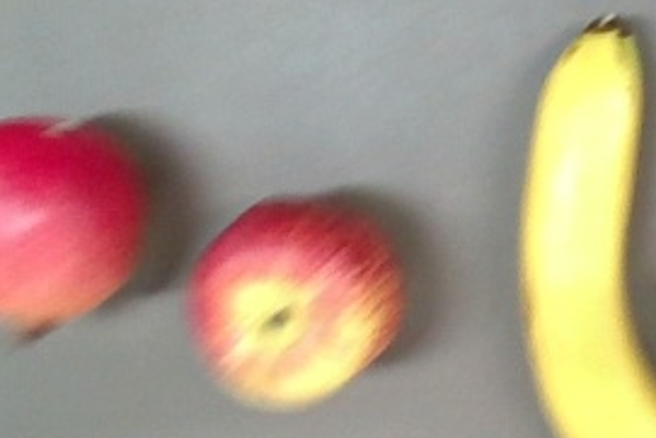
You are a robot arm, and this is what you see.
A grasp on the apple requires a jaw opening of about 76 millimeters.
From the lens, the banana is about 324 millimeters away.
